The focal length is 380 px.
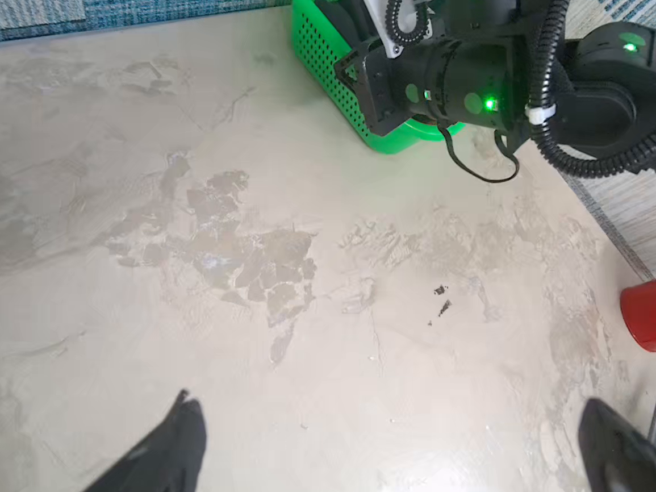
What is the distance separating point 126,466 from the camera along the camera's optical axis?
84 millimetres

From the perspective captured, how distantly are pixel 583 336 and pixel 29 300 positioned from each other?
1.859 feet

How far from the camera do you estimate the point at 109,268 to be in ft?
1.081

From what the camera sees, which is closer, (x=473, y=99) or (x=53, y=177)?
(x=473, y=99)

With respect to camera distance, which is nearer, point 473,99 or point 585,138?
point 585,138

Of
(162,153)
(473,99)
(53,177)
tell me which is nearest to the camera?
(473,99)

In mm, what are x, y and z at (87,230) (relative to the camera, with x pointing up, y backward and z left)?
(14, -333, 182)

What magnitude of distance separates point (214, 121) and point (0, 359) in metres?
0.234

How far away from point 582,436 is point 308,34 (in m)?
0.429

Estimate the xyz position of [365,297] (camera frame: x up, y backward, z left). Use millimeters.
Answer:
(-47, -388, -39)

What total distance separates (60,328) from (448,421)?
32.3 cm

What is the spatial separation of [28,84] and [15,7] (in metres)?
0.073

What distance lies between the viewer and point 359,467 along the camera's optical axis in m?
0.335

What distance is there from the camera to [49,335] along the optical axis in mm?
305

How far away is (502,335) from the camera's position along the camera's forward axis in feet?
1.396

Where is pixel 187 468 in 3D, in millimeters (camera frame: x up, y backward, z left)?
(-46, -99, 30)

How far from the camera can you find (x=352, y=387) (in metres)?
0.355

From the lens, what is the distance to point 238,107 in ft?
1.362

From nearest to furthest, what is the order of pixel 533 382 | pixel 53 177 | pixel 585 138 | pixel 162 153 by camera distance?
pixel 585 138
pixel 53 177
pixel 162 153
pixel 533 382

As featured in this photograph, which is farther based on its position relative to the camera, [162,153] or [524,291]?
[524,291]

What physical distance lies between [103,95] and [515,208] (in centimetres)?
49.7

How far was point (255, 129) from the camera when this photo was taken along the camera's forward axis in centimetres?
41.4

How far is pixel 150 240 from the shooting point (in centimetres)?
34.5
